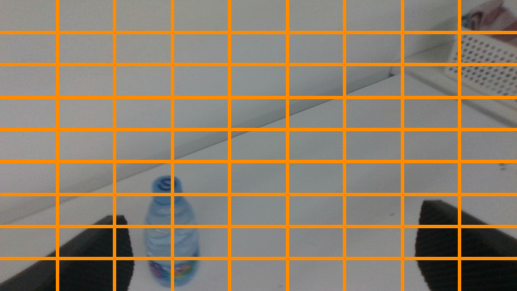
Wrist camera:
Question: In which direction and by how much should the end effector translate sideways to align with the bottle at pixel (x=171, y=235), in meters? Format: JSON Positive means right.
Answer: {"right_m": -0.105}

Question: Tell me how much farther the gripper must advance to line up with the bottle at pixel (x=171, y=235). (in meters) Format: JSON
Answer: {"result_m": 0.259}

